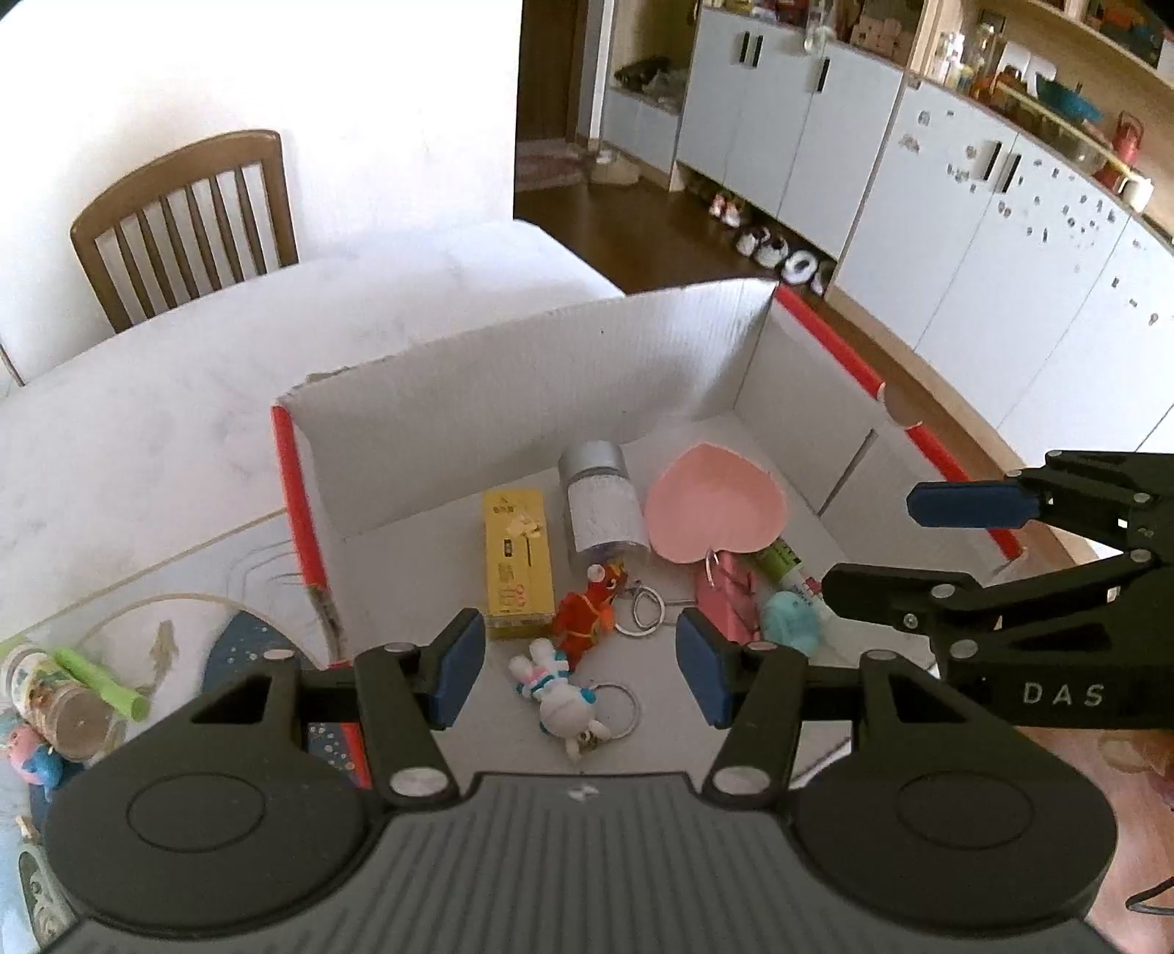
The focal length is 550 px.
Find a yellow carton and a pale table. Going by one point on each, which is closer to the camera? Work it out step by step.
Yellow carton: at (516, 561), depth ≈ 25.5 cm
Pale table: at (183, 411), depth ≈ 33.4 cm
Comparison: 25.5 < 33.4
Closer to the camera: yellow carton
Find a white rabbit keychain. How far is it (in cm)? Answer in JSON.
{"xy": [561, 693], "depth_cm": 22.9}
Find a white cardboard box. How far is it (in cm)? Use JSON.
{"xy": [513, 367], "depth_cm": 26.1}
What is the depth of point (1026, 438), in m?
1.302
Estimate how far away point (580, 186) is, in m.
2.314
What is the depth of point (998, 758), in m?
0.049
